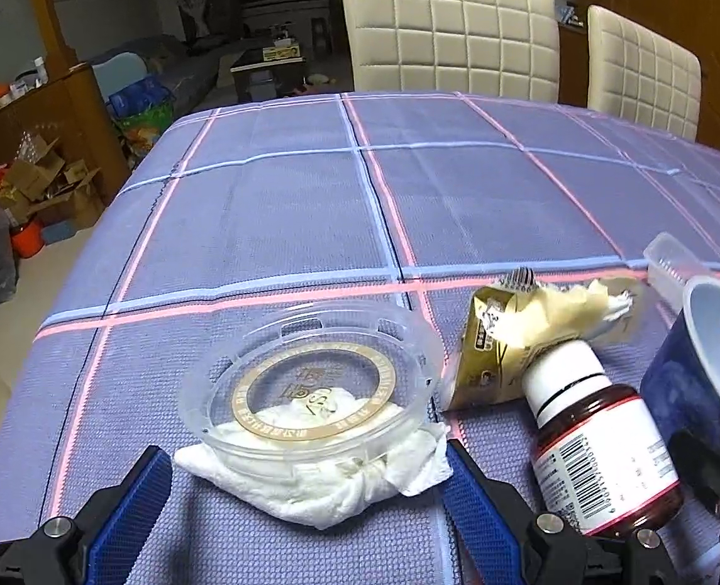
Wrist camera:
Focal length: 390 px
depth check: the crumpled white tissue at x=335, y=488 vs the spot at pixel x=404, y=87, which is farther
the spot at pixel x=404, y=87

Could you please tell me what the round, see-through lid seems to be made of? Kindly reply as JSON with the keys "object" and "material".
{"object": "round see-through lid", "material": "plastic"}

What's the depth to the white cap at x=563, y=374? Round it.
11 cm

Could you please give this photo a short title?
Gripper over a cluttered dining table

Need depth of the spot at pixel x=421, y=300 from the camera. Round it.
18 cm

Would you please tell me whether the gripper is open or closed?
The gripper is open, with its two fingers spread wide apart.

